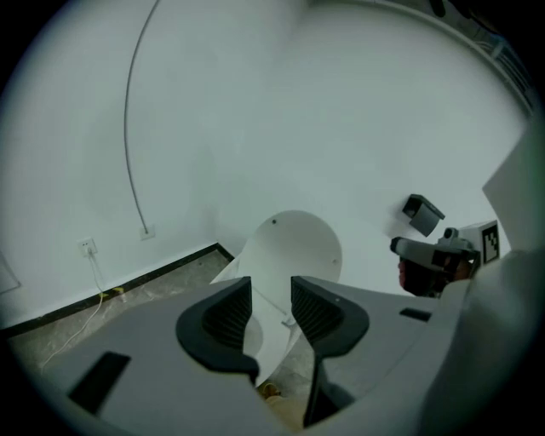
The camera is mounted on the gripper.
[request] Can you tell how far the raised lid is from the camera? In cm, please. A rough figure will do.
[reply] Somewhere near 46cm.
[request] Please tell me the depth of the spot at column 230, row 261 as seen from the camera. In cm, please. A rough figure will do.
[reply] The camera is 113cm from the spot at column 230, row 261.
